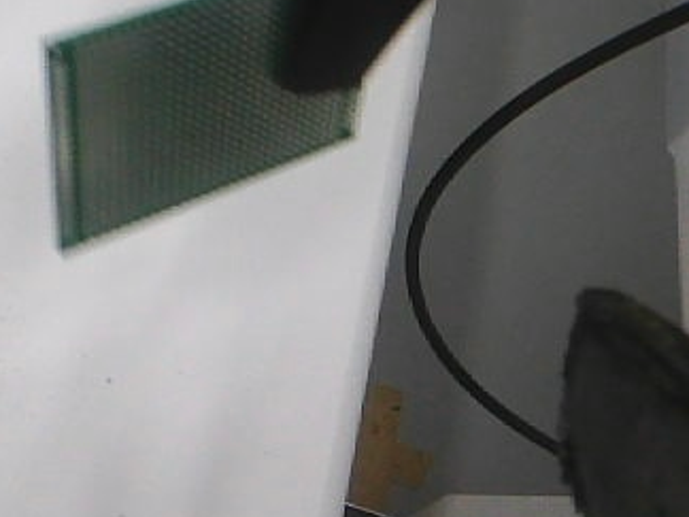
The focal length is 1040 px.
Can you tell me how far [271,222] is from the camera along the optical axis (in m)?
0.316

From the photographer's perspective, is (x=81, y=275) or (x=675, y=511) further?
(x=81, y=275)

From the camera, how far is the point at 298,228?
1.047 ft

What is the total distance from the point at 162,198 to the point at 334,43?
0.045 meters

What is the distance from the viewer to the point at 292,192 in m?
0.324

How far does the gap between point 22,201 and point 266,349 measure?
8.1 cm

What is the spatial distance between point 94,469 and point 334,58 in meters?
0.128

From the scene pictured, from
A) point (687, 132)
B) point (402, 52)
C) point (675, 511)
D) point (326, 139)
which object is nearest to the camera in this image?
point (675, 511)

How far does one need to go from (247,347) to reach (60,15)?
0.402 feet

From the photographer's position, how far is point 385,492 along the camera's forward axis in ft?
3.508

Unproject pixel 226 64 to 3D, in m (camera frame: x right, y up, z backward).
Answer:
(-0.021, 0.035, -0.188)

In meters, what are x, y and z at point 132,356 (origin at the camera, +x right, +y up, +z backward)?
(-0.057, -0.027, -0.284)

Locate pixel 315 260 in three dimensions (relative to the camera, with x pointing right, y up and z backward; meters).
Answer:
(-0.009, -0.001, -0.316)

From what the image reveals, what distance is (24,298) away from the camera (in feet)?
0.916

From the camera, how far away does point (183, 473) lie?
0.905ft

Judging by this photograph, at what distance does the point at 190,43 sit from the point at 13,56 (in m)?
0.152

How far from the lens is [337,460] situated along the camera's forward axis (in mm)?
292

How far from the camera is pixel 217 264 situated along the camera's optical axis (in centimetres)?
30.4

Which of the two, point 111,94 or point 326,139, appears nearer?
point 111,94

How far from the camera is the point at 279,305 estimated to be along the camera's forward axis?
306mm

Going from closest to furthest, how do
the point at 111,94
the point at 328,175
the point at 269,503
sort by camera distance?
the point at 111,94 → the point at 269,503 → the point at 328,175

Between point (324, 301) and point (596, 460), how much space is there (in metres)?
0.207

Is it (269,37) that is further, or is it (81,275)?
(81,275)
